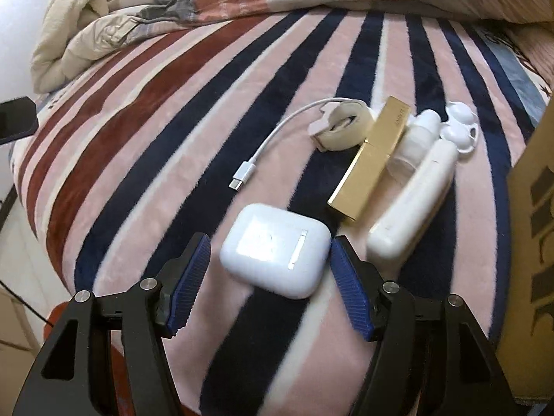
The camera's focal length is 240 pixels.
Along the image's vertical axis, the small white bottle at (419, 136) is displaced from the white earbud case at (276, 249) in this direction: up.
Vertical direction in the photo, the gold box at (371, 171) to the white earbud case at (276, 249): down.
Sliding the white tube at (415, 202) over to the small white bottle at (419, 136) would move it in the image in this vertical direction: up.
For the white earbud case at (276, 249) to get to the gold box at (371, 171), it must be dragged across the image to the right.
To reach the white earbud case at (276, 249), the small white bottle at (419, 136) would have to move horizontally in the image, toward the left.
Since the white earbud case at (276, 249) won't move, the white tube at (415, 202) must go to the left in the image to meet it.
